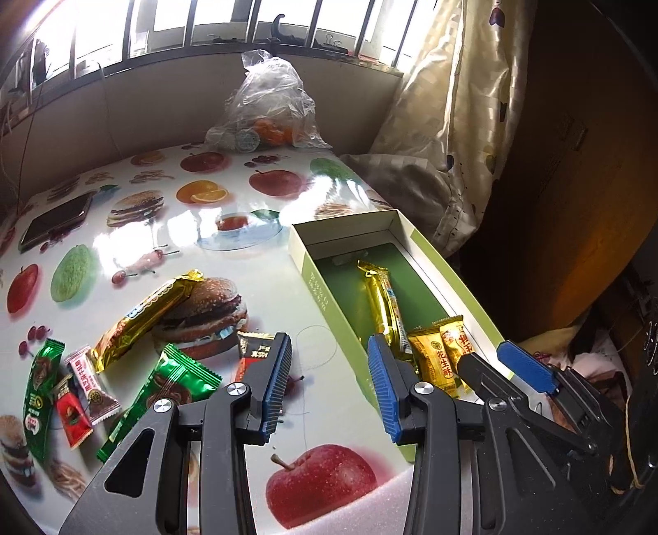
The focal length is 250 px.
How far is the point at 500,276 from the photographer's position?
80.4cm

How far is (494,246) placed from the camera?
2.648 ft

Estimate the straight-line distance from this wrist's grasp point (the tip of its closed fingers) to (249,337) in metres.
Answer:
0.090

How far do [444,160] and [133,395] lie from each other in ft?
2.479

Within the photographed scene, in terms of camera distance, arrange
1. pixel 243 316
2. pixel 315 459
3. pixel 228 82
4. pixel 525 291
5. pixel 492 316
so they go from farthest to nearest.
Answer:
pixel 492 316
pixel 525 291
pixel 228 82
pixel 243 316
pixel 315 459

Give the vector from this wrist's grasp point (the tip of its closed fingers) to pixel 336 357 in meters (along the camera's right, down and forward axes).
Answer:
(0.008, 0.035, 0.080)

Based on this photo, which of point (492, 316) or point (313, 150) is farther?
point (492, 316)

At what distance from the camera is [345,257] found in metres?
0.285

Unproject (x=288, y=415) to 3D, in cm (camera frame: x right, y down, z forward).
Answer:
(-3.0, 10.6, 17.1)

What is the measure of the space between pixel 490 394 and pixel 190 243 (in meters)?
0.307

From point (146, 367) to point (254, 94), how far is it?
17.08 inches

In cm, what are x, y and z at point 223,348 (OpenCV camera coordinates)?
(-8.7, 6.0, 19.3)

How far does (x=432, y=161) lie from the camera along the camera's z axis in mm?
598

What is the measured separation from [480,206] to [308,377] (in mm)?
637

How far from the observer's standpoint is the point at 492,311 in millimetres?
847

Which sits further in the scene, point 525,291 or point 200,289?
point 525,291

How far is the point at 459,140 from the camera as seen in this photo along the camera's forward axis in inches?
19.66

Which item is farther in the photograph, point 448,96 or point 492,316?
point 492,316

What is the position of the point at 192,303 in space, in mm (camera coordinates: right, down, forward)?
(-126, 25, 213)

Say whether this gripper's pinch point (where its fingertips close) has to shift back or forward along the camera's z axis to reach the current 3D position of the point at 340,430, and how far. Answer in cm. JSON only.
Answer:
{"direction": "forward", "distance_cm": 4.0}

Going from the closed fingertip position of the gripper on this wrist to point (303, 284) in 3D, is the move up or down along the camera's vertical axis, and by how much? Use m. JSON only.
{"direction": "up", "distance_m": 0.027}

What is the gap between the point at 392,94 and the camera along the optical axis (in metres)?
0.593

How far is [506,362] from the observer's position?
151mm

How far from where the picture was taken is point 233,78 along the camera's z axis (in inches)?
15.64

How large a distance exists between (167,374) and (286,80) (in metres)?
0.448

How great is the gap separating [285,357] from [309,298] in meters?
0.139

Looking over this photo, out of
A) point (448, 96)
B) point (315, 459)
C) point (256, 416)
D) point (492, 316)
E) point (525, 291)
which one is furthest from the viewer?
point (492, 316)
